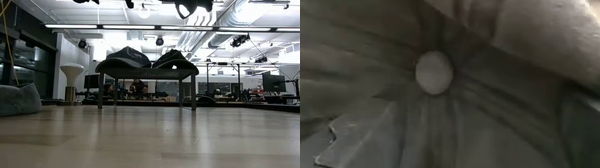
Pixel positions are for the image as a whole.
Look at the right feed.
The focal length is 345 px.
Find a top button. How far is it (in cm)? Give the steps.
Position in the image: (433, 70)
Edges: (434, 52), (434, 94)
Size in pixels = 94 - 52 = 42 px
True size ~ 1.3 cm
Distance = focal length * true size / size in pixels = 345 * 1.3 / 42 = 10.7 cm
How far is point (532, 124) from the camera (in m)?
0.103
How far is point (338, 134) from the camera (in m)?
0.069
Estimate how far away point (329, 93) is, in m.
0.105
